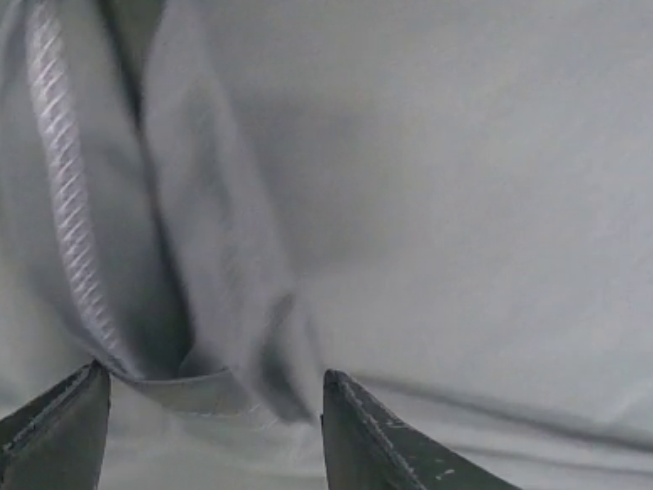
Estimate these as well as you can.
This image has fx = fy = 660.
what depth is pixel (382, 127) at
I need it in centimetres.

Roughly 17.6 centimetres from the viewpoint.

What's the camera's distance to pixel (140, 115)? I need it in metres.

Somewhere near 0.148 metres.

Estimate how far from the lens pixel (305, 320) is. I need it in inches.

The depth is 7.6 inches.

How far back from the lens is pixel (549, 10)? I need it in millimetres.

Maybe 181 millimetres.

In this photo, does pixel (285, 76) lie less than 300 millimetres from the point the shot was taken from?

yes

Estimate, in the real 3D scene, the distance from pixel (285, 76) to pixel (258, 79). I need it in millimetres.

Straight line: 7 millimetres.

